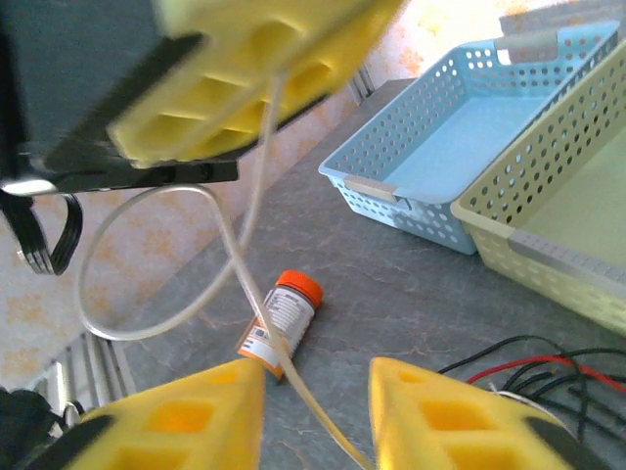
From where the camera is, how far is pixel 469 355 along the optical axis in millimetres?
305

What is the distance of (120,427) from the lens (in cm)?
6.0

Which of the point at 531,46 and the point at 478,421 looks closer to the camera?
the point at 478,421

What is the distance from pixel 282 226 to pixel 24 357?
1.559 ft

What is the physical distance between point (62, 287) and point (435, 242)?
0.593 metres

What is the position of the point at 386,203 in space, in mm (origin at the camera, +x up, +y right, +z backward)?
(30, 74, -405)

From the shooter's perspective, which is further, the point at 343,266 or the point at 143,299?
the point at 143,299

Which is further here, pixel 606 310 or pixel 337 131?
pixel 337 131

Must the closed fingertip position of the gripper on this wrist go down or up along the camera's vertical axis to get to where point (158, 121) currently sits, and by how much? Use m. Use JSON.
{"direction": "up", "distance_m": 0.055}

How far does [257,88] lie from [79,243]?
0.672 metres

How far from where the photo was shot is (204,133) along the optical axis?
0.072 m

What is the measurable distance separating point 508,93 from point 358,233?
29.2cm

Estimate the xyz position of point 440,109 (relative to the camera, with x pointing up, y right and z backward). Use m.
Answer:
(0.179, 0.180, -0.556)

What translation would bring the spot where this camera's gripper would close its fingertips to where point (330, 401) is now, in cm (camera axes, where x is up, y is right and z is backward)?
(-11.5, 1.1, -24.2)

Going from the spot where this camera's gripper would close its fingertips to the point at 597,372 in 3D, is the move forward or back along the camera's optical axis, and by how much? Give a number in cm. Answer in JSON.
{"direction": "forward", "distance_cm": 15.7}

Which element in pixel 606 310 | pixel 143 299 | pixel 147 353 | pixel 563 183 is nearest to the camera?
pixel 606 310

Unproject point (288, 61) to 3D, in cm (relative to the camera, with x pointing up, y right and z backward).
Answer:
(2.7, -0.5, -6.0)

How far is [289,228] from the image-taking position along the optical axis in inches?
22.55

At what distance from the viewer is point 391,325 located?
0.361 meters

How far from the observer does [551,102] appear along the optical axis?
1.156ft

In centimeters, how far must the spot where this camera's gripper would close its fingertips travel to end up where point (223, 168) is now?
7.2

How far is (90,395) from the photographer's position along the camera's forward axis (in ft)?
1.706

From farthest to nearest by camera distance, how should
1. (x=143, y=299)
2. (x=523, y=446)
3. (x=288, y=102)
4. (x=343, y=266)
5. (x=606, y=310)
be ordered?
(x=143, y=299)
(x=343, y=266)
(x=606, y=310)
(x=288, y=102)
(x=523, y=446)

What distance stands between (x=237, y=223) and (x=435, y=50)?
0.465 m

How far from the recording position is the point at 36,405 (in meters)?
0.356

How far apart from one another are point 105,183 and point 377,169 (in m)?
0.455

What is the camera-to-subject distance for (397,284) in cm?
39.4
